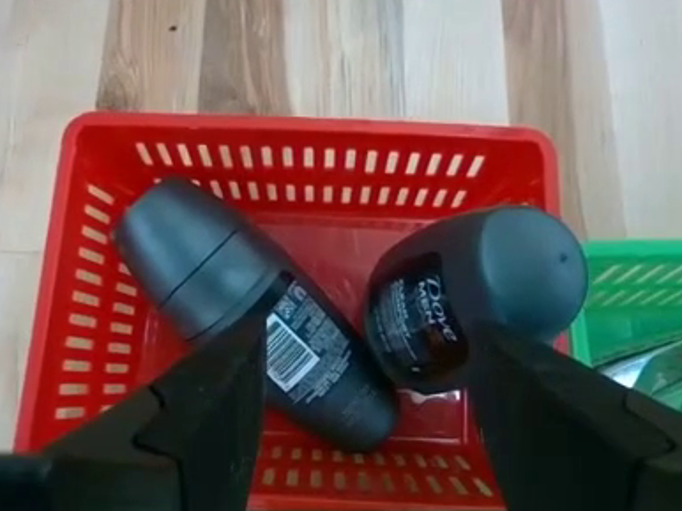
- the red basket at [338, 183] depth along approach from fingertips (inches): 4.2
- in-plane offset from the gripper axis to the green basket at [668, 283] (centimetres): right by 10.7 and down by 2.4
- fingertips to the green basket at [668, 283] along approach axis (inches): 3.0
